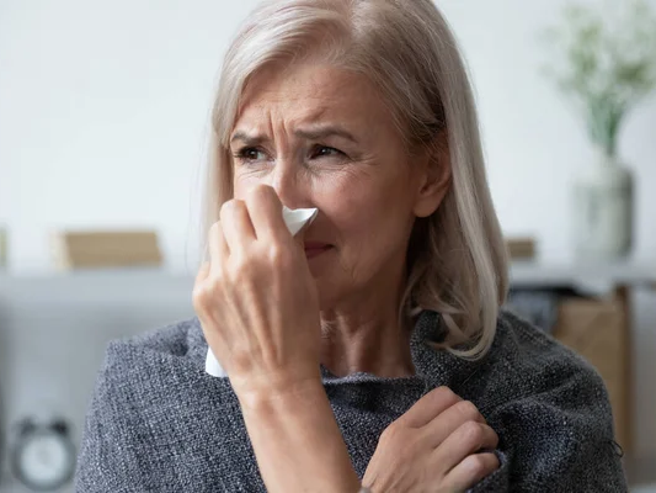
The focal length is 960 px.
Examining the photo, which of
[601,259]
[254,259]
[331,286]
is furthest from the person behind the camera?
[601,259]

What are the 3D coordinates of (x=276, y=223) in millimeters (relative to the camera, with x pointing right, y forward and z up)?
(-58, 1067, 25)

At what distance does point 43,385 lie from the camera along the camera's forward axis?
3298mm

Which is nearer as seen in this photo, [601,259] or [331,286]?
[331,286]

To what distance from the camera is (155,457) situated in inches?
46.8

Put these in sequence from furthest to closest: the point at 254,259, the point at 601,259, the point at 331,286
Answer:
1. the point at 601,259
2. the point at 331,286
3. the point at 254,259

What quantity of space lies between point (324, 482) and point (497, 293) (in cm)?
54

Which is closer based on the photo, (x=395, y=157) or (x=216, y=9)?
(x=395, y=157)

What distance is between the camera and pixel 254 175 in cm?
125

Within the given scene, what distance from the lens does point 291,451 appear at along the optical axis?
1.03m

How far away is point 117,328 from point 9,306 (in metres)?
0.38

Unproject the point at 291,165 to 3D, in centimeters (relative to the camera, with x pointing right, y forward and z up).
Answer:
(-5, 121, 10)

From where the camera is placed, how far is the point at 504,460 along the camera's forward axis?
3.80ft

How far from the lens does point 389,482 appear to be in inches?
42.7

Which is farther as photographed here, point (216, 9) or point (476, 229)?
point (216, 9)

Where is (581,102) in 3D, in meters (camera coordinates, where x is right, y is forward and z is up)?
(0.84, 3.18, 0.47)

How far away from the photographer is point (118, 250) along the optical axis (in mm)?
2834

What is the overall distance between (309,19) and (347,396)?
19.7 inches

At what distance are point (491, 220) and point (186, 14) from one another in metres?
2.09

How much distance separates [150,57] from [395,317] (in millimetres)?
2072

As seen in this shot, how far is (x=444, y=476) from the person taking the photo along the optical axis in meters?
1.11

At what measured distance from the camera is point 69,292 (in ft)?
8.74

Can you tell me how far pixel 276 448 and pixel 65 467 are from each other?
2.20 meters
